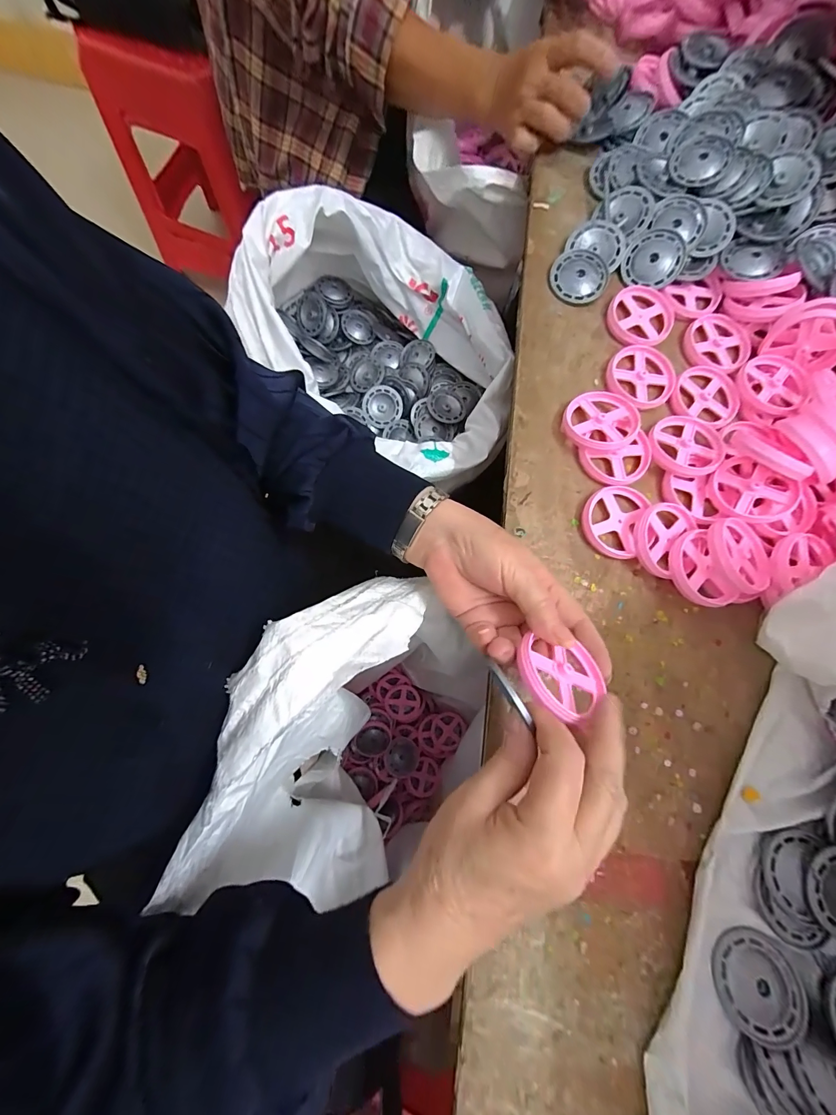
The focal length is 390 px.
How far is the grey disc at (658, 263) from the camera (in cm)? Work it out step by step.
Edge pixels: (623, 259), (687, 259)
Physical size ≈ 6.5 cm
Apparent size = 687 - 623 = 64 px
Distance = focal length · physical size / apparent size = 390 · 6.5 / 64 = 39.6 cm
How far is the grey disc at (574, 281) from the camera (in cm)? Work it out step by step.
Edge pixels: (548, 277), (609, 277)
Physical size ≈ 6.2 cm
Apparent size = 609 - 548 = 61 px
Distance = focal length · physical size / apparent size = 390 · 6.2 / 61 = 39.6 cm
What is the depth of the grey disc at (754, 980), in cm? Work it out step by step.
Edge pixels: (729, 928), (788, 1047)
Physical size ≈ 9.2 cm
Apparent size = √((788 - 729)² + (1047 - 928)²) = 133 px
Distance = focal length · physical size / apparent size = 390 · 9.2 / 133 = 27.0 cm
